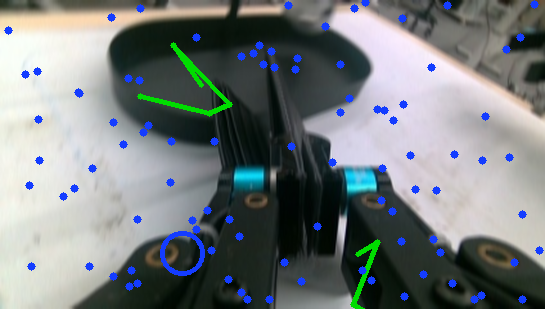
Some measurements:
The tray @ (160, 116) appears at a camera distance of 0.197 m.
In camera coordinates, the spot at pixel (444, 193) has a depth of 0.258 m.
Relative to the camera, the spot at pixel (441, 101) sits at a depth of 0.398 m.
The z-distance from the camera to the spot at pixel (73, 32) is 0.272 m.
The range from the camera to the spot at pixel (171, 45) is 0.291 m.
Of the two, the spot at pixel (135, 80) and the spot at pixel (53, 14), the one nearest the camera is the spot at pixel (135, 80).
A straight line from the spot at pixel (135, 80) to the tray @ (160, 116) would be 0.075 m long.
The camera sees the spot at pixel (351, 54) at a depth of 0.368 m.
